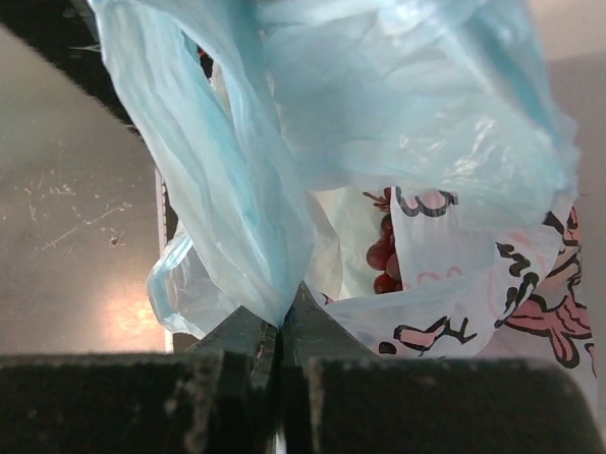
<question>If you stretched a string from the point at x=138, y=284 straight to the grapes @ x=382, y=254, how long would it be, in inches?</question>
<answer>10.3in.</answer>
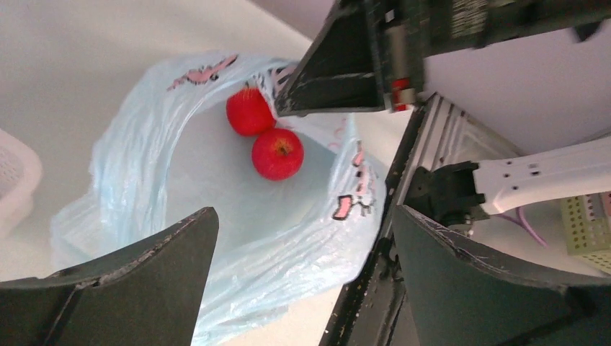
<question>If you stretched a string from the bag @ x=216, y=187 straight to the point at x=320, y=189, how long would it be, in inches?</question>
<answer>6.5in.</answer>
